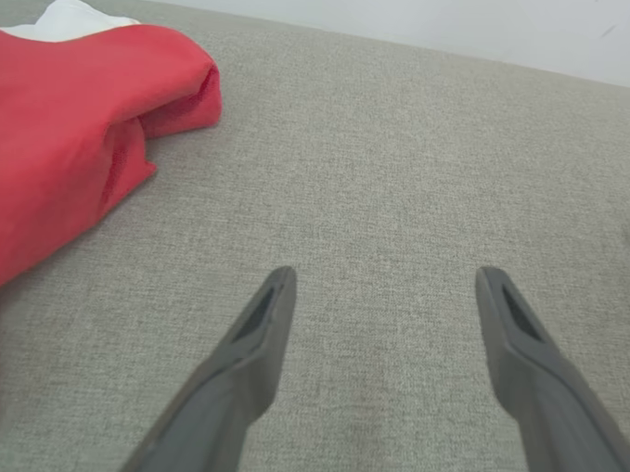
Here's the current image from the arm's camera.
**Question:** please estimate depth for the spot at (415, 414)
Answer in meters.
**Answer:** ~0.167 m

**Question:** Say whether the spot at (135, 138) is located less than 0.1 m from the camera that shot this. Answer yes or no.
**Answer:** No

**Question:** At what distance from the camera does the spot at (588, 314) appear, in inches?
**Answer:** ~7.7 in

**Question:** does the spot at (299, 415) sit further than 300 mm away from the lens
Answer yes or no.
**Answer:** No

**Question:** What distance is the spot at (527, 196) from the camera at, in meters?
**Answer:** ~0.243 m

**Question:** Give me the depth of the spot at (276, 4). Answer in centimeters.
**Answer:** ~53.6 cm

